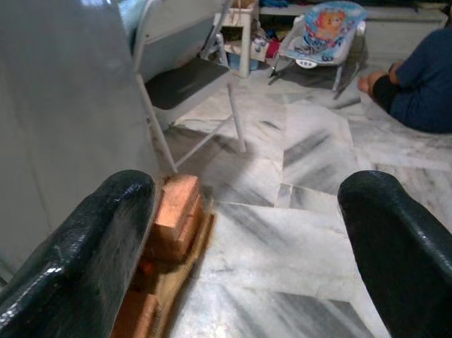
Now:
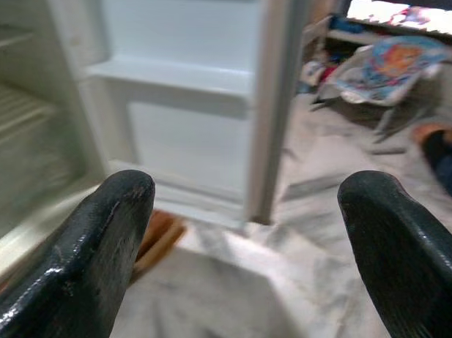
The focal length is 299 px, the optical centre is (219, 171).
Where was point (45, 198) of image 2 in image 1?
hidden
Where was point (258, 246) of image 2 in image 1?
[286, 209]
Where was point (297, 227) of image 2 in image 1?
[309, 184]
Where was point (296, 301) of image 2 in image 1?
[338, 243]
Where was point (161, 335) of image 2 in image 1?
[240, 314]
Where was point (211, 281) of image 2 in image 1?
[261, 252]
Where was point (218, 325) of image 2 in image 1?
[285, 286]
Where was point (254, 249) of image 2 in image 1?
[284, 213]
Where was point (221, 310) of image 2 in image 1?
[282, 273]
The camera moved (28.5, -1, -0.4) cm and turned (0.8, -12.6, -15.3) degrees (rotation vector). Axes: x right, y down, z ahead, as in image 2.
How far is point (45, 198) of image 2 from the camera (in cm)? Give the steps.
In image 1: hidden, so can't triangulate
Estimated depth ≈ 78.0 cm
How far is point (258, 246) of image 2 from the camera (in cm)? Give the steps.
In image 1: (286, 209)
Lens distortion: small
Without the rotation = (286, 209) rotated by (-0.8, 12.6, 15.3) degrees = (345, 243)
Parallax in x = 345 − 258 = 87 px
Pixels from centre = 345 − 219 = 126 px
Depth = (focal length × move right − pixels from centre × move ahead) ÷ parallax = (299 × 28.5 − 126 × (-0.4)) ÷ 87 = (8521.5 − (-50.4)) ÷ 87 = 8571.9 ÷ 87 = 98.5 cm
